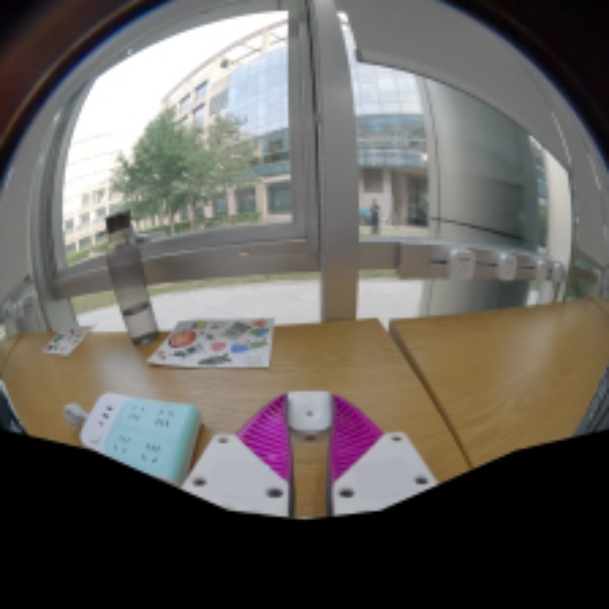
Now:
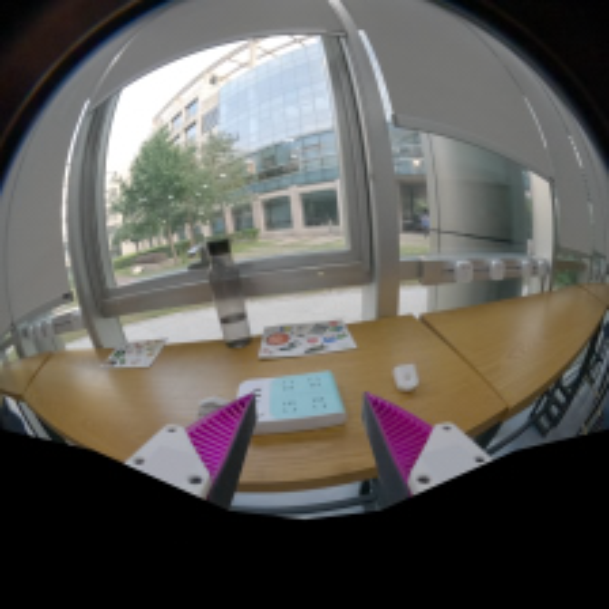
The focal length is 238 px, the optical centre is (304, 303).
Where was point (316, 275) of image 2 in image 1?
[239, 256]
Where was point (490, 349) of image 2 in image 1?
[488, 392]
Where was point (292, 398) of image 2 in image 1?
[130, 432]
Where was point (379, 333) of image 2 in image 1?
[315, 345]
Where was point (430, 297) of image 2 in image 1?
[424, 296]
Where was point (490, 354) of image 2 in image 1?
[486, 403]
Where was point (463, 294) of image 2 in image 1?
[462, 295]
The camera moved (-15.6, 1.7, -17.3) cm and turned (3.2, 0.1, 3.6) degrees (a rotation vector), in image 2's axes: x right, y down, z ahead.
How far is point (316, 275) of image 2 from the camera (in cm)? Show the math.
Match in image 1: (239, 256)
Lens distortion: small
Without the rotation = (239, 256) rotated by (-3.2, -0.1, -3.6) degrees = (237, 274)
Parallax in x = 237 − 316 = -79 px
Pixels from centre = 237 − 304 = -67 px
Depth = (focal length × move right − pixels from centre × move ahead) / parallax = (238 × (-15.6) − (-67) × (-17.3)) / (-79) = (-3712.8 − 1159.1) / (-79) = -4871.9 / (-79) = 61.7 cm
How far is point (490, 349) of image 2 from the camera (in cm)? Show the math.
Match in image 1: (488, 392)
Lens distortion: too large to triangulate
Depth ≈ 39.9 cm
